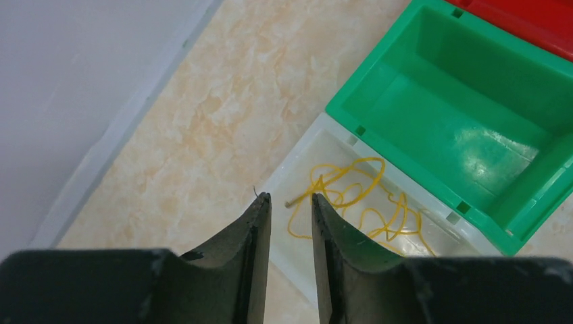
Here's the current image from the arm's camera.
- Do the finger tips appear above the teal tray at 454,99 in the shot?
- no
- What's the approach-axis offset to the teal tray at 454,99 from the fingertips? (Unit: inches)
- 5.7 inches
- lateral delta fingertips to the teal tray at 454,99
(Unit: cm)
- right 15.6 centimetres
